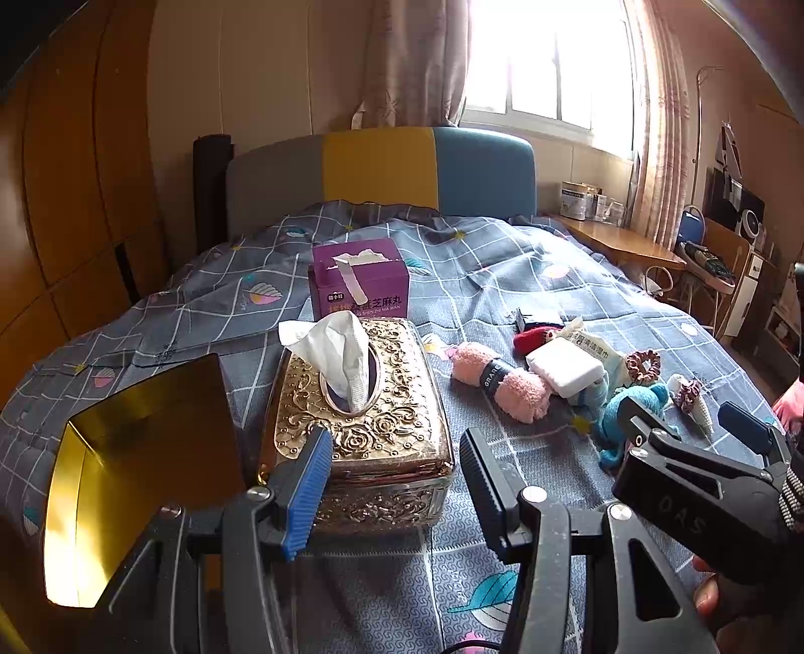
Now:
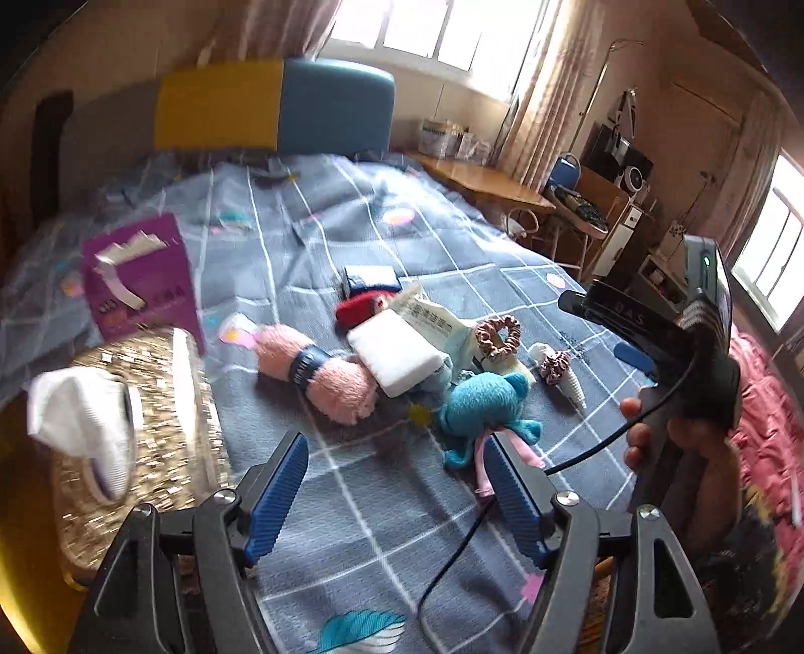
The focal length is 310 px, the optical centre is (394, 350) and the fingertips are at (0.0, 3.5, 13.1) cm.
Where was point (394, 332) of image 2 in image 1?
[566, 348]
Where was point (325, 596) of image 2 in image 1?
[489, 555]
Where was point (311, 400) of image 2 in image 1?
[497, 400]
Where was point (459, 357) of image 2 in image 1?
[612, 382]
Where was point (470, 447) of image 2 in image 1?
[621, 447]
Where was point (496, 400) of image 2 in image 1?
[643, 404]
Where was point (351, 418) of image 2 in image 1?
[529, 416]
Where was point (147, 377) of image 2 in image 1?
[389, 344]
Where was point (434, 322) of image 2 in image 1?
[594, 350]
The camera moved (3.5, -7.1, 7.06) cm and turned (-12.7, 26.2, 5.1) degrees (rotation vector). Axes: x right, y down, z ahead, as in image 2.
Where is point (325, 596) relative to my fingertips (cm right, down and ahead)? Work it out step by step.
Match in image 1: (489, 555)
Lens distortion: too large to triangulate
Depth by eye ≈ 16.9 cm
Right of the camera ≈ -5.0 cm
Down from the camera ≈ 17.9 cm
From the fingertips = (right, down, depth) - fingertips = (-5.0, 17.9, 16.9) - (0.0, 3.5, 13.1) = (-5.0, 14.4, 3.8) cm
Is that point where the fingertips would close? no
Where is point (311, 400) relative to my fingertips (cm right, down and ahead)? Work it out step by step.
Match in image 1: (497, 400)
Lens distortion: small
With the camera's turn undone = (497, 400) rotated by (12.7, -26.2, -5.1) degrees = (352, 326)
Disparity in y = 326 - 400 = -74 px
Pixels from centre = 326 - 350 = -24 px
Depth = (focal length × move down - pixels from centre × move ahead) / disparity = (310 × (-7.1) - (-24) × 7.06) / (-74) = (-2201 - (-169.44)) / (-74) = -2031.56 / (-74) = 27.5 cm
Right of the camera ≈ -7.6 cm
Down from the camera ≈ 4.5 cm
From the fingertips = (right, down, depth) - fingertips = (-7.6, 4.5, 27.5) - (0.0, 3.5, 13.1) = (-7.6, 1.0, 14.4) cm
Is that point where the fingertips would close? no
